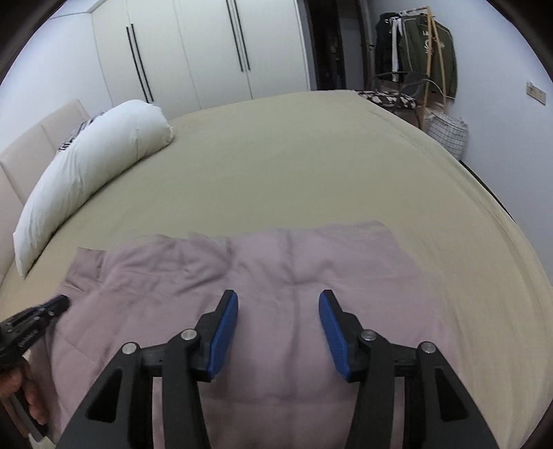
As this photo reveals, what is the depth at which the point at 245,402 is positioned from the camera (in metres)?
0.085

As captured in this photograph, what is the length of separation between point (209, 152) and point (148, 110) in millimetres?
397

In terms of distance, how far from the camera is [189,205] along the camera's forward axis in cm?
37.1

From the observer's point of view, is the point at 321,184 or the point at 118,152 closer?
the point at 321,184

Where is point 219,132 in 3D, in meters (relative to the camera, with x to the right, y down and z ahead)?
(-0.188, -0.378, 0.647)

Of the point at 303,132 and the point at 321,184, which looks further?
the point at 303,132

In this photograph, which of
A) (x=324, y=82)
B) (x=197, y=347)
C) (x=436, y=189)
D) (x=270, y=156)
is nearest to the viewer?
(x=197, y=347)

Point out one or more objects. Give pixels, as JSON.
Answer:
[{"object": "padded beige headboard", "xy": [31, 149]}]

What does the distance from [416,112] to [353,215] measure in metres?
1.683

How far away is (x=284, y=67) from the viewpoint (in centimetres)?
139.0

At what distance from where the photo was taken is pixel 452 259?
198mm

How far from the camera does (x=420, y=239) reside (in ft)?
0.749

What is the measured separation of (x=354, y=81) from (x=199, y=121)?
3.728 meters

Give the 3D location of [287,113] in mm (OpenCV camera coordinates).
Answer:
(49, -463, 669)

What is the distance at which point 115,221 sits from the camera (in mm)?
403

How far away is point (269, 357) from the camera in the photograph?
3.93 inches

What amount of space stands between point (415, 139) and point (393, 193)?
30.1cm

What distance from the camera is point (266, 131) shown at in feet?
1.856
